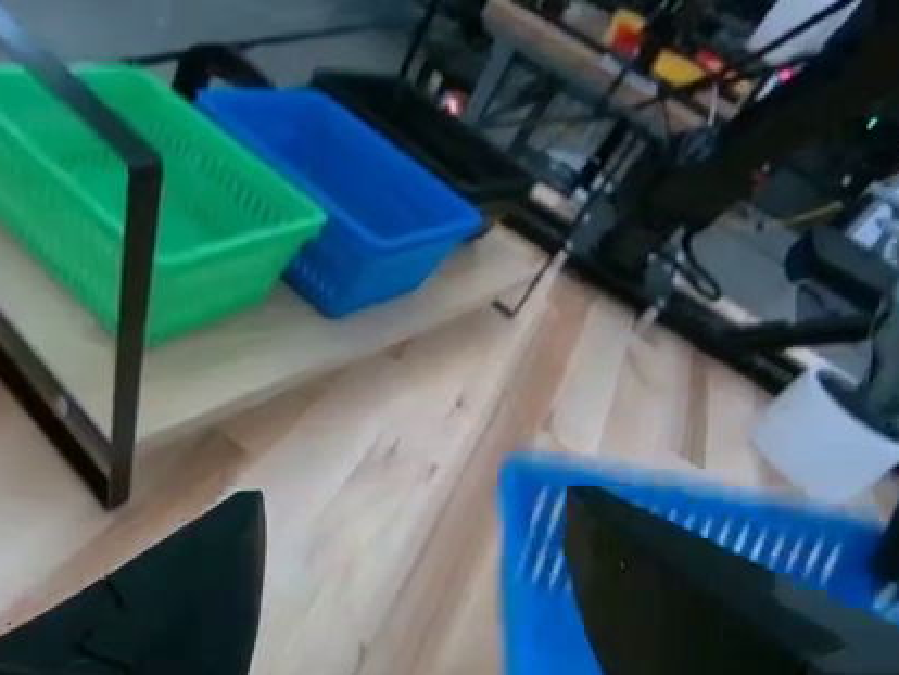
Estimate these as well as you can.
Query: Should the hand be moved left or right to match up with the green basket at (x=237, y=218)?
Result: Left.
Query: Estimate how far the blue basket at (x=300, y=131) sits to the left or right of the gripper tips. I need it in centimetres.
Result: 4.4 cm left.
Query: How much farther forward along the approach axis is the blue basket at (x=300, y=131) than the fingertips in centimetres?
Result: 41.9 cm.
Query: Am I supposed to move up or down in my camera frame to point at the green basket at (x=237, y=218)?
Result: Up.
